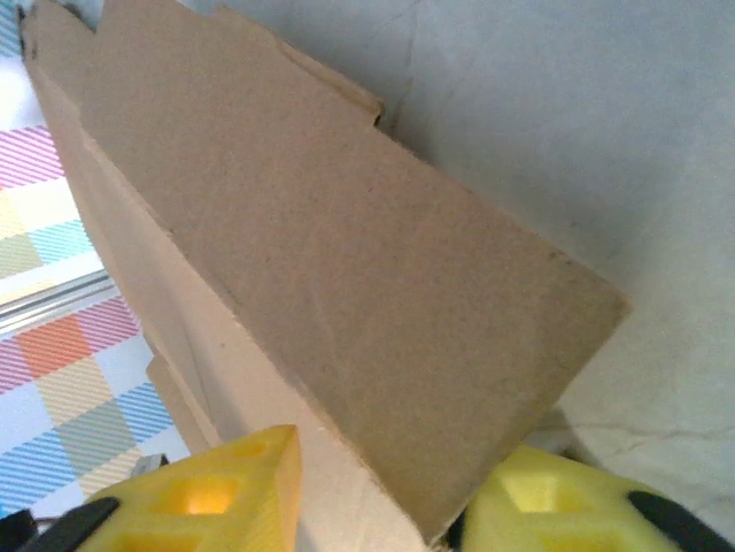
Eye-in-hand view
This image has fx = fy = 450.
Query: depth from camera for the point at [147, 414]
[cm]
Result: Approx. 72.6 cm
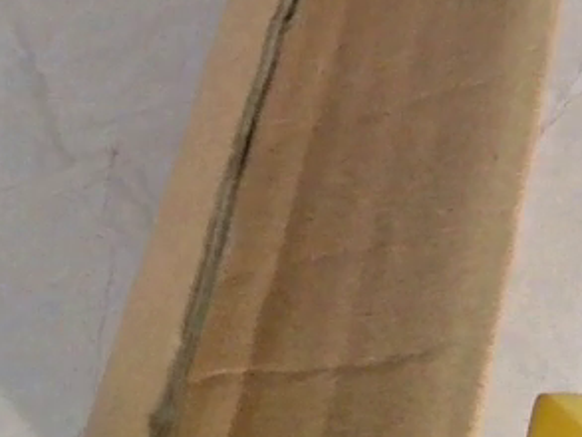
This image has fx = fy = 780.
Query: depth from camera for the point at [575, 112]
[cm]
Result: Approx. 29.4 cm
